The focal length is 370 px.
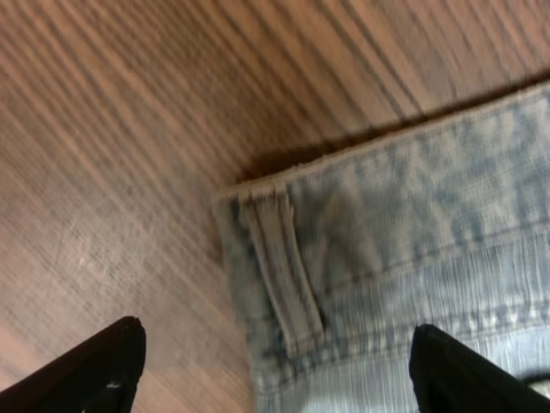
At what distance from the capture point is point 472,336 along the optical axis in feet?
0.43

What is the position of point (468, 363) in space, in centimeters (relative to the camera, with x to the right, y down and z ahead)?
(3.8, 3.0, 7.1)

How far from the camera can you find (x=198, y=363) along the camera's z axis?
5.30 inches

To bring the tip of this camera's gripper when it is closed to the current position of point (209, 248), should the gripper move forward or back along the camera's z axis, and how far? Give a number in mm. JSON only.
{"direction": "forward", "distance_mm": 28}

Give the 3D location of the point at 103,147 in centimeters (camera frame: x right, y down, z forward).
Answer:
(-5.3, -1.8, 11.5)

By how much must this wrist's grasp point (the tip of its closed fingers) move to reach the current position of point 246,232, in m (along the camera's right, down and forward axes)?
(-0.010, -0.026, 0.026)

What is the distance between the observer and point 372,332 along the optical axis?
130mm

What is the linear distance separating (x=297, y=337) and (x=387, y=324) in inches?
1.26

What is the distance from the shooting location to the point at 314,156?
11.5cm

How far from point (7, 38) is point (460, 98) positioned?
0.13m

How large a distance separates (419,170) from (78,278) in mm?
118

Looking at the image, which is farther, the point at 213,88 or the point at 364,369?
the point at 364,369

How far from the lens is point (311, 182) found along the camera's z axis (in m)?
0.12

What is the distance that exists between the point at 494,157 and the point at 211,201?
90 mm

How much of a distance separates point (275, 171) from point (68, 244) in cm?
7.3

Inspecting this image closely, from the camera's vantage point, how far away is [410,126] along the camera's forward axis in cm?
11.3

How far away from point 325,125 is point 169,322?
0.09 meters

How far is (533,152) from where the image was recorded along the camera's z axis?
0.11 metres

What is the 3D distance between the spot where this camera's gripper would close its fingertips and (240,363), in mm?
47

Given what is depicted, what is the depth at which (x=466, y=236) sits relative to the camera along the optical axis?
0.396 ft

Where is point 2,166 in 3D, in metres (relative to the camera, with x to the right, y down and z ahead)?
(-0.086, -0.012, 0.118)

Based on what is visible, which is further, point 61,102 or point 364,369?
point 364,369

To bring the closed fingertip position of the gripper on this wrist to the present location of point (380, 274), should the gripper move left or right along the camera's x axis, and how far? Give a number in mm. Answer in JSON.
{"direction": "right", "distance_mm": 35}

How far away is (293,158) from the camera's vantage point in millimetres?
116
